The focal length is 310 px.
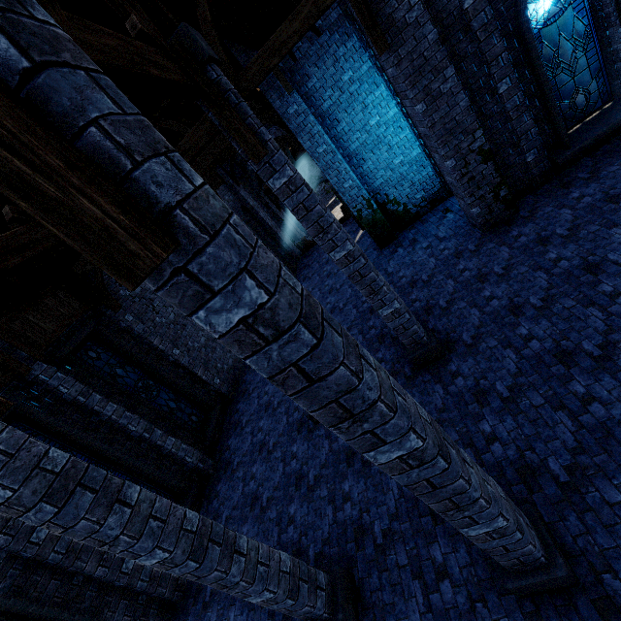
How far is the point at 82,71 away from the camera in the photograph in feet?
4.24

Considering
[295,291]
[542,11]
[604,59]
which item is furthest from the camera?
[604,59]

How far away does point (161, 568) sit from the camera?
3488 mm

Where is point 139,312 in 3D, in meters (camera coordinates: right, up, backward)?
(-6.10, -0.09, -11.06)

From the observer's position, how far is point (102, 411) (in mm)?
8188

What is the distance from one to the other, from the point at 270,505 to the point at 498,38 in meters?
11.9

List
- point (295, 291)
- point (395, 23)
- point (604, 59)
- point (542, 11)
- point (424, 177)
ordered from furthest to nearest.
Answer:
1. point (424, 177)
2. point (604, 59)
3. point (542, 11)
4. point (395, 23)
5. point (295, 291)

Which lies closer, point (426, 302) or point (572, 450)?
point (572, 450)

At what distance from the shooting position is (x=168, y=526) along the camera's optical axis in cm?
345

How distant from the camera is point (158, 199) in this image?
4.41ft

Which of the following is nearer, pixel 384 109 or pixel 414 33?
pixel 414 33

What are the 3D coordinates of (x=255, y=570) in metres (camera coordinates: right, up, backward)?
(-0.70, -3.31, -3.96)

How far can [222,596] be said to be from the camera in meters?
6.63

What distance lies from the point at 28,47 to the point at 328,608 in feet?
21.0

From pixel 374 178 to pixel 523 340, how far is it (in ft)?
25.7

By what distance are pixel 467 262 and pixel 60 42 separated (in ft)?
29.8

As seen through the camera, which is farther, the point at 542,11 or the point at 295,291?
the point at 542,11

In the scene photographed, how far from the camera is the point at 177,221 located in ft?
4.58

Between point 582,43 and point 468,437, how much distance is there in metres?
9.48

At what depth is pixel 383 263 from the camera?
11.7 m

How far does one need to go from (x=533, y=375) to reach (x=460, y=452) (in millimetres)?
3587

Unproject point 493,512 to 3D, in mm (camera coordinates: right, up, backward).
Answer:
(1681, -1859, -2854)

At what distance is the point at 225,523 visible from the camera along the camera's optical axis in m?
8.03
